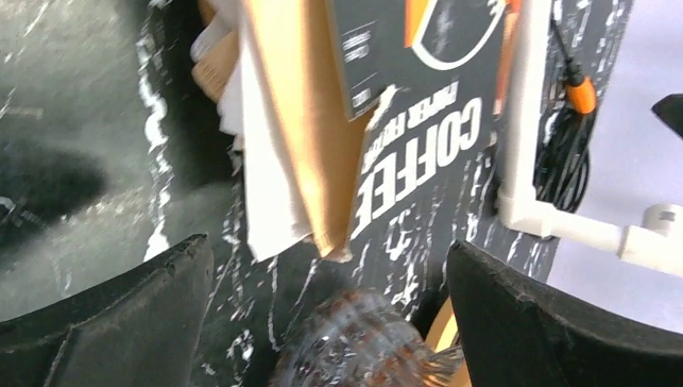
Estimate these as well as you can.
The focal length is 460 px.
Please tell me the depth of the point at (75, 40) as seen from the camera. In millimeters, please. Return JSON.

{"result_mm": 135}

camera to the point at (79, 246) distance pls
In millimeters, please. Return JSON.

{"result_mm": 154}

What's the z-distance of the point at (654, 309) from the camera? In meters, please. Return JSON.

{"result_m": 0.714}

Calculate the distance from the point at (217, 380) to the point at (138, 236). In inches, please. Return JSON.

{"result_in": 3.8}

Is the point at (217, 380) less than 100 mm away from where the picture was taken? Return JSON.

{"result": false}

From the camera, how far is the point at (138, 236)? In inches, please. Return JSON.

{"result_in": 6.7}

